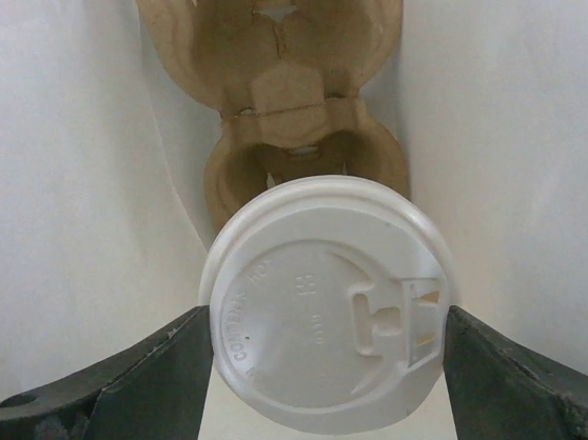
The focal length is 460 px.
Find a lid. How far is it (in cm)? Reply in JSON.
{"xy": [327, 292], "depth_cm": 13.9}
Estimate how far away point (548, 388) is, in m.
0.079
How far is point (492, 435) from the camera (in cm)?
10.1
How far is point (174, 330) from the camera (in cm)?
11.8
